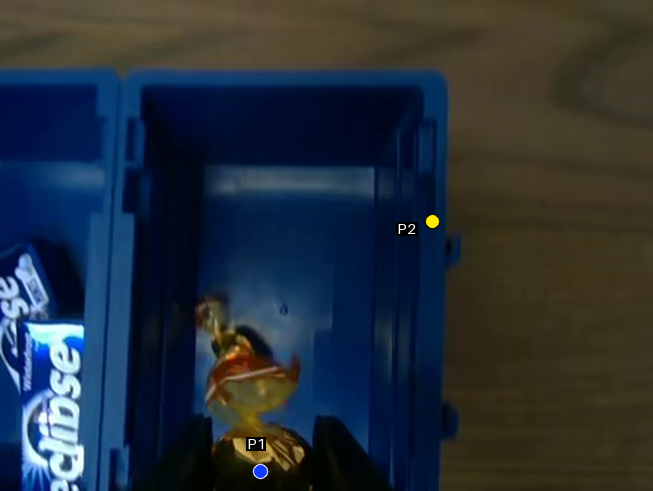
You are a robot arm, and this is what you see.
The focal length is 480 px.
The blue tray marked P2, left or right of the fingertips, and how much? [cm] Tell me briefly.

4.7 cm right, approximately.

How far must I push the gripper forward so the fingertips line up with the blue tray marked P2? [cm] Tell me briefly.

Close to 6.2 cm.

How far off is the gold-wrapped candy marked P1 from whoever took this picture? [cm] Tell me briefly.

Maybe 8.3 cm.

